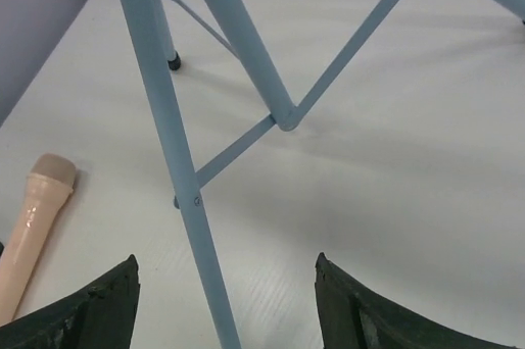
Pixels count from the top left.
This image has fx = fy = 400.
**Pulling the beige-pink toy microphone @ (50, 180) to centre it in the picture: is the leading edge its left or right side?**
Right

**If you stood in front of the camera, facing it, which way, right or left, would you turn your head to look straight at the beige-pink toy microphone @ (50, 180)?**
Right

